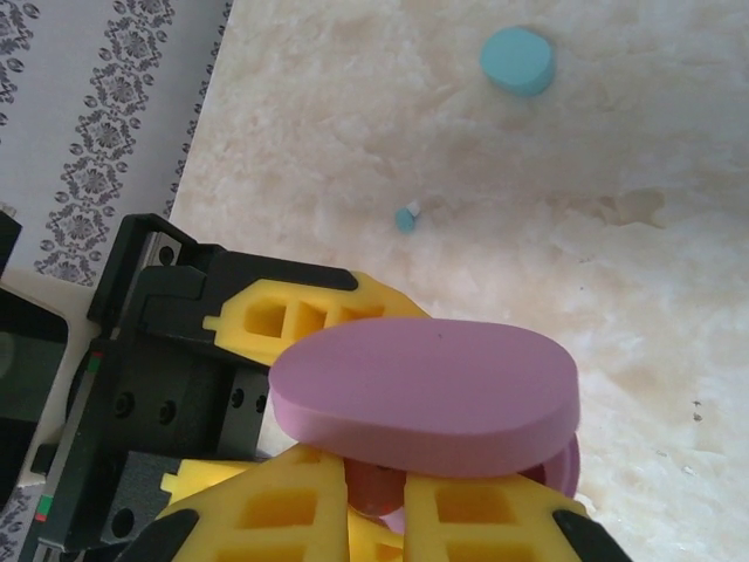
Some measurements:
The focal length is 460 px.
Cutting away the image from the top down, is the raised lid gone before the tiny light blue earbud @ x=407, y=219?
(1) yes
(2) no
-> 2
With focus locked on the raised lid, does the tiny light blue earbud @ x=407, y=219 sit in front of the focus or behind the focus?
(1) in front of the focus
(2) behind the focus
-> 2
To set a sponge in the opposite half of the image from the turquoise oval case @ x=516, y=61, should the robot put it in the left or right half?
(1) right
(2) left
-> 2
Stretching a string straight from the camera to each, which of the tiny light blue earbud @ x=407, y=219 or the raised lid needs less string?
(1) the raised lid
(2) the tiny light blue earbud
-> 1
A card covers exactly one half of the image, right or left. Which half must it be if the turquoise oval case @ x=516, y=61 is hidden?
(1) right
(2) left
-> 1
